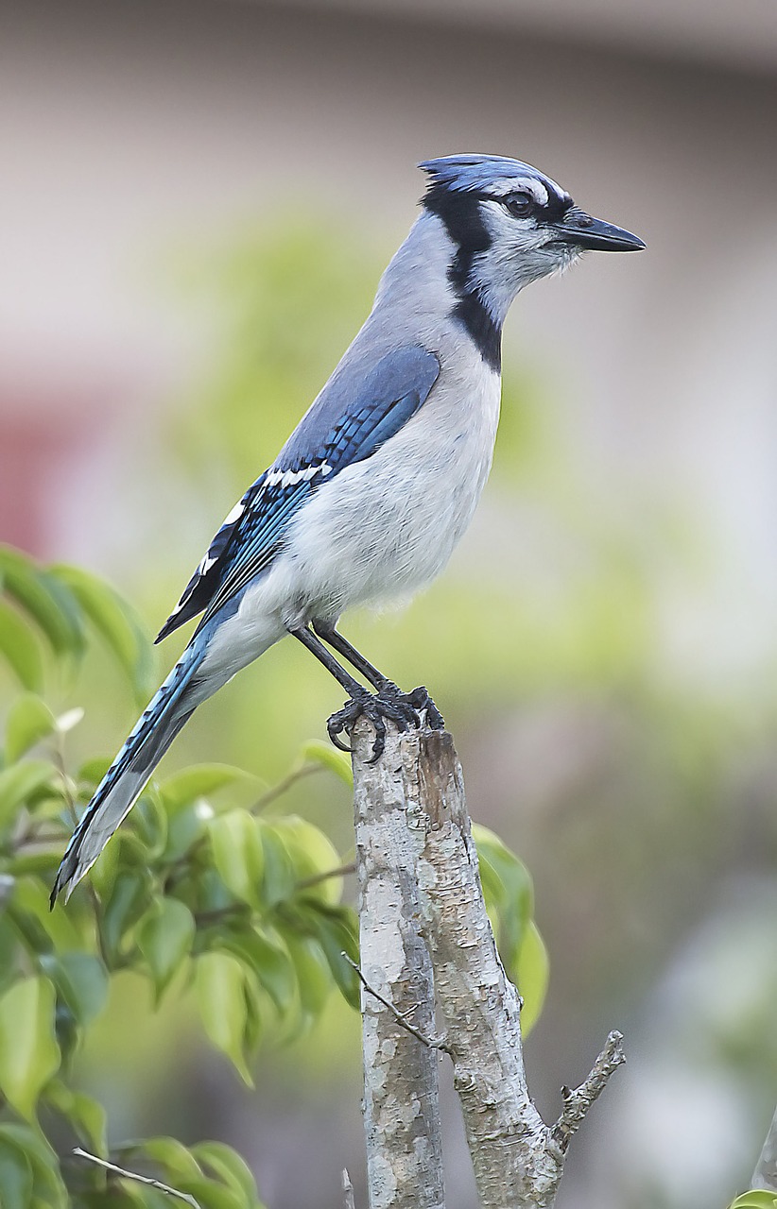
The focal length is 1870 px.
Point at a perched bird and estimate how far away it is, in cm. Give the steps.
Position in the image: (366, 469)
Endpoints: (69, 893), (547, 179)
Size in the image = √((547 − 69)² + (893 − 179)²) = 859 px
Real size ≈ 24.0 cm
Distance from the camera = focal length × real size / size in the image = 1870 × 24.0 / 859 = 52.2 cm
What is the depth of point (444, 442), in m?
0.515
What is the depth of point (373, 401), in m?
0.517
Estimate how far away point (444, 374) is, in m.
0.524
